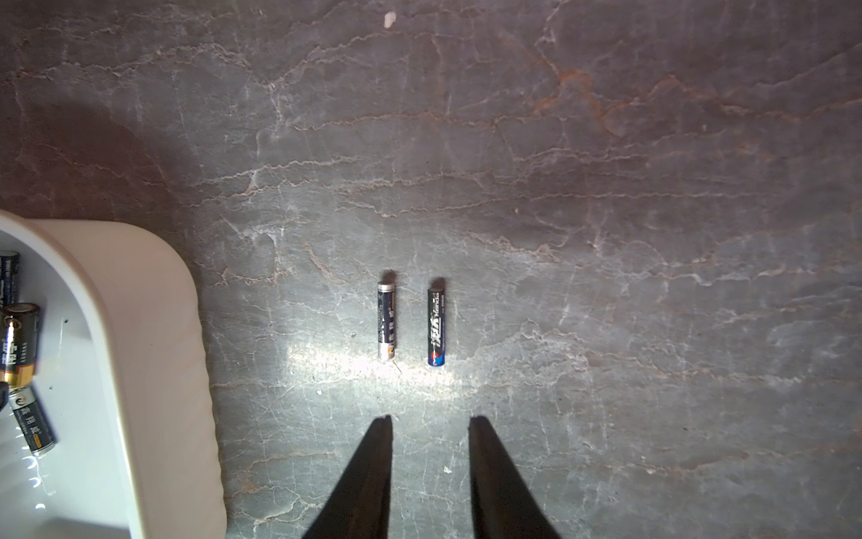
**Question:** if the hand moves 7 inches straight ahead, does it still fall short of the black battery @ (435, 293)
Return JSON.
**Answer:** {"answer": false}

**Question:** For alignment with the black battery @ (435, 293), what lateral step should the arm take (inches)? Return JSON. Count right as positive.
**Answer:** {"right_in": 0.2}

